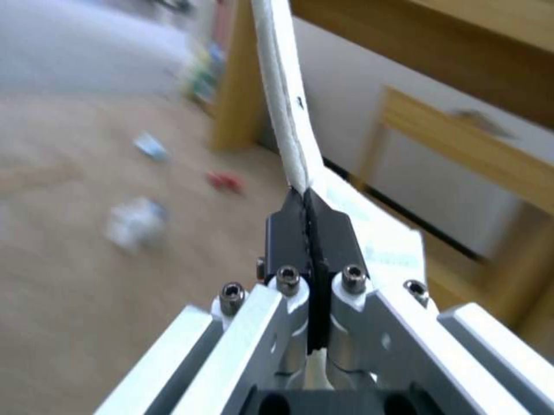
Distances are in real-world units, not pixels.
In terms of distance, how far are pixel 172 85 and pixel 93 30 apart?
0.994m

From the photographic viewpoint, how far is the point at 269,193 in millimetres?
1225

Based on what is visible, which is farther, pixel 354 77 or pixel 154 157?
pixel 354 77

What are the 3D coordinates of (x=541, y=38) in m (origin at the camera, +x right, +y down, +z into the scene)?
(0.690, -0.327, 0.721)

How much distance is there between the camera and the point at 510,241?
982mm

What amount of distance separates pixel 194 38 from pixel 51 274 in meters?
1.970

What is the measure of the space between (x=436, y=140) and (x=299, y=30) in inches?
42.26

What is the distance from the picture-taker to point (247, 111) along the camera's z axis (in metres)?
1.470

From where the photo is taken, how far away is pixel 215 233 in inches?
35.09

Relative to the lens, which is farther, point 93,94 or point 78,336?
point 93,94

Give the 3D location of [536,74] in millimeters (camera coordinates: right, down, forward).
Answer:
(839, -321, 891)

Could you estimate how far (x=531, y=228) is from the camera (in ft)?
2.888

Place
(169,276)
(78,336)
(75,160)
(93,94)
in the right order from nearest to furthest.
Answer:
1. (78,336)
2. (169,276)
3. (75,160)
4. (93,94)

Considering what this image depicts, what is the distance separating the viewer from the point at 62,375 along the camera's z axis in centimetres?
46.7

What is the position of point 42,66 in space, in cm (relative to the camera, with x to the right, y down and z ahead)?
(-118.2, -53.0, 139.8)

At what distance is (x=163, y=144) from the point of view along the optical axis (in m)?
1.219

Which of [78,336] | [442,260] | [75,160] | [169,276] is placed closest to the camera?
[78,336]

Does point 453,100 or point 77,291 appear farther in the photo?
point 453,100

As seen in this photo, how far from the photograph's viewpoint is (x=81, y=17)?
8.191 feet

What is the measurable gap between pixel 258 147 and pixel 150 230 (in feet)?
3.165

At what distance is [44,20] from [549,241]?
115.42 inches

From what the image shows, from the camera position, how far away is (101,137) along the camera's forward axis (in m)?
1.086

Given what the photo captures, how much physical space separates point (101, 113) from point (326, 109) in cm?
117.0
